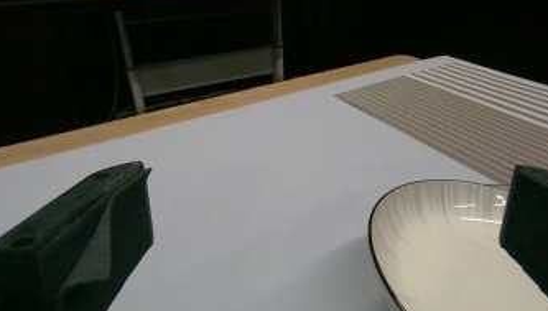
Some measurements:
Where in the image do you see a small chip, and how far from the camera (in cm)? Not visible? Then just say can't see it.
can't see it

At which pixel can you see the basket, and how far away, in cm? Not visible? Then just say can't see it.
can't see it

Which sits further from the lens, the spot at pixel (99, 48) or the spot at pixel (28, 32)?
The spot at pixel (99, 48)

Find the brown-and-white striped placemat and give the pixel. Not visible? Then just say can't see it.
(517, 116)

